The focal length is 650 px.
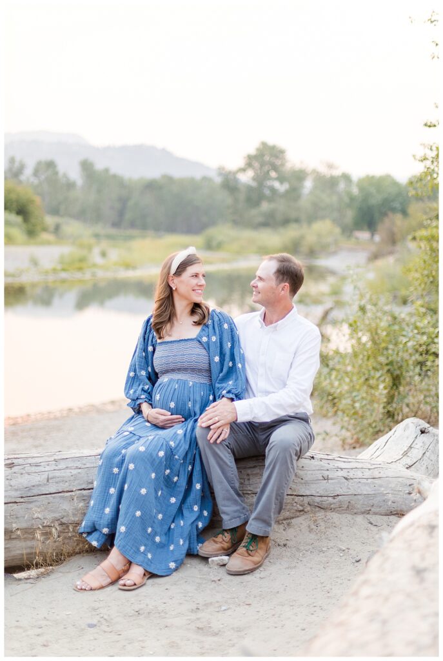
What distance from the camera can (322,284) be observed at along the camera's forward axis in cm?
1645

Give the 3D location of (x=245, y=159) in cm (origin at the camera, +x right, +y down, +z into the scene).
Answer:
(66, -475, 1792)

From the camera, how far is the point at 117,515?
2.86m

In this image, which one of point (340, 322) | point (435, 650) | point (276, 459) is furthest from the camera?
point (340, 322)

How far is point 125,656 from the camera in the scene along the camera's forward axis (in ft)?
7.11

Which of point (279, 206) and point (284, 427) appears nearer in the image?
point (284, 427)

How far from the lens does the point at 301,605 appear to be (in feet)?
8.06

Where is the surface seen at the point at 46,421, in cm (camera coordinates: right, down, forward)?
(-214, 112, 792)

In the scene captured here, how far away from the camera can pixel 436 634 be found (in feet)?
4.35

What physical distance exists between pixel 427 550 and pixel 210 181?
56.0 feet

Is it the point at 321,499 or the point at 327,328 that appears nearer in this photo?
the point at 321,499

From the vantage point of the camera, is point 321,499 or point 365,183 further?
point 365,183

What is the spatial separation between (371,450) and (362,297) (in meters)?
1.75

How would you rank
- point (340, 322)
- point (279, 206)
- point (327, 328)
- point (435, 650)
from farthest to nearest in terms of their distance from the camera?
point (279, 206) → point (327, 328) → point (340, 322) → point (435, 650)

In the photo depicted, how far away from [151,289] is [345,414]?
40.0 ft

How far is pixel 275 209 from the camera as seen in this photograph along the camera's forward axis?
1747 cm

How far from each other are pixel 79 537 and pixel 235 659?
1174mm

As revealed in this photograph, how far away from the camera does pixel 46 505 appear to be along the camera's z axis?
2.93 metres

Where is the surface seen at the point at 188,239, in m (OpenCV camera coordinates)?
(-0.90, -2.51, 17.73)

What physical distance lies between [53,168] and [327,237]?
7.53 metres

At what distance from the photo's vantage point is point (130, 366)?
3.23 meters

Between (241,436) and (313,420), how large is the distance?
362cm

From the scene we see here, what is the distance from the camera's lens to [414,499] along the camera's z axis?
3.14 meters
